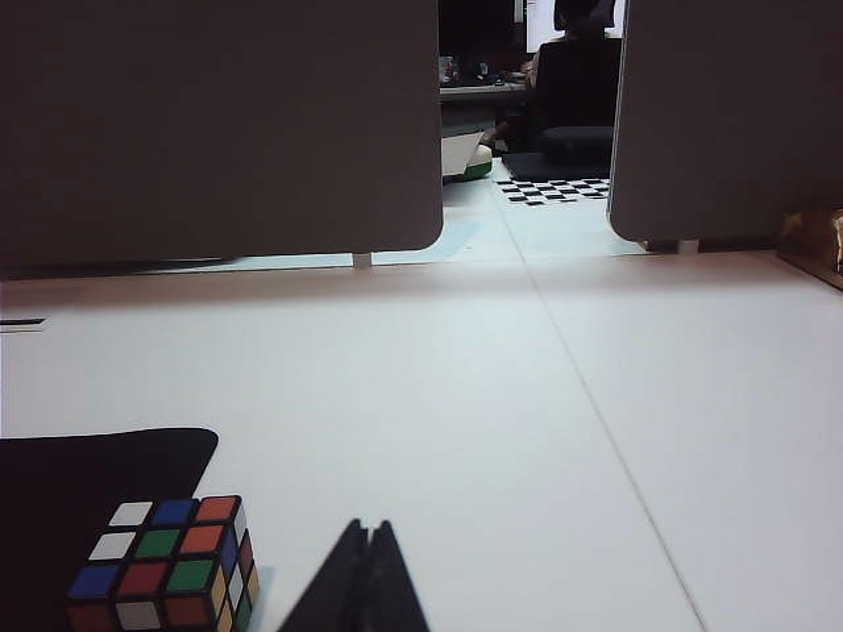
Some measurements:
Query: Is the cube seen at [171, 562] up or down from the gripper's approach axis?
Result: down
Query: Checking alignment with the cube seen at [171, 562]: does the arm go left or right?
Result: left
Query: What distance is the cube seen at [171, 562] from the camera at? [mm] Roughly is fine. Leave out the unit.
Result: 245
